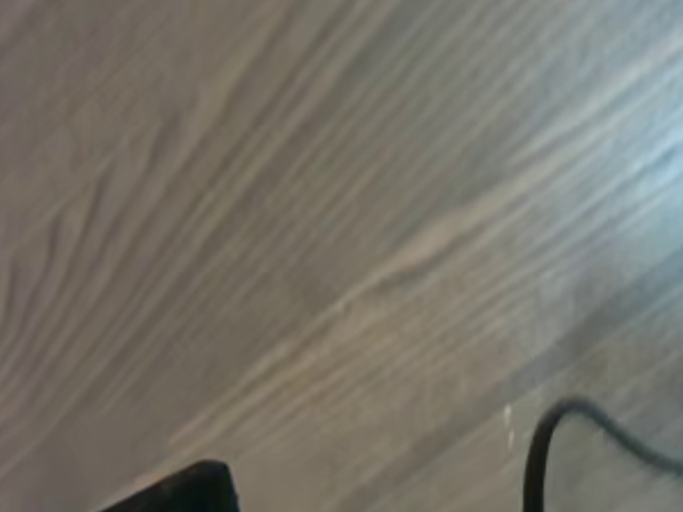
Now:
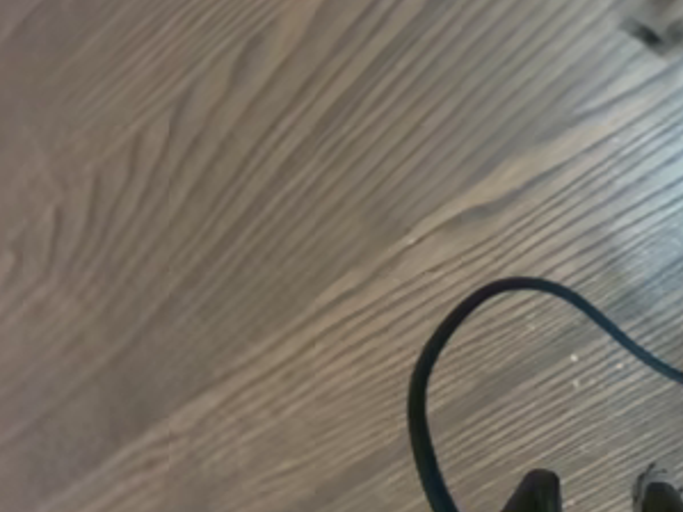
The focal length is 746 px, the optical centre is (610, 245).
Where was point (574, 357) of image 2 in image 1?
[507, 413]
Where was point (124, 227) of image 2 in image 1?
[46, 313]
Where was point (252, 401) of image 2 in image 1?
hidden
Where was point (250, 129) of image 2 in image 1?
[172, 207]
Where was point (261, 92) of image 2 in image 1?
[182, 170]
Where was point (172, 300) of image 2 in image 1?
[99, 384]
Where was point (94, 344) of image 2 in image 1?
[18, 435]
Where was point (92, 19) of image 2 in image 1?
[5, 106]
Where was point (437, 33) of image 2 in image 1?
[354, 103]
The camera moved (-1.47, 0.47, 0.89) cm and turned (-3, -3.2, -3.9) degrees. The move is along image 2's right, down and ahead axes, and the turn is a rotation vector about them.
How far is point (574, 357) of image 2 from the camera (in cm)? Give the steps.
Same point in image 1: (507, 413)
Lens distortion: small
Without the rotation = (507, 413) rotated by (3, 3.2, 3.9) degrees = (540, 366)
Disparity in x = 540 - 574 = -34 px
Pixels from centre = 540 - 610 = -70 px
Depth = (focal length · move right - pixels from centre · move ahead) / disparity = (746 · (-1.47) - (-70) · 0.89) / (-34) = (-1096.62 - (-62.3)) / (-34) = -1034.32 / (-34) = 30.4 cm
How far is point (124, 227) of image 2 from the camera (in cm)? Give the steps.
Same point in image 1: (46, 313)
Lens distortion: too large to triangulate
Depth by eye ≈ 36.5 cm
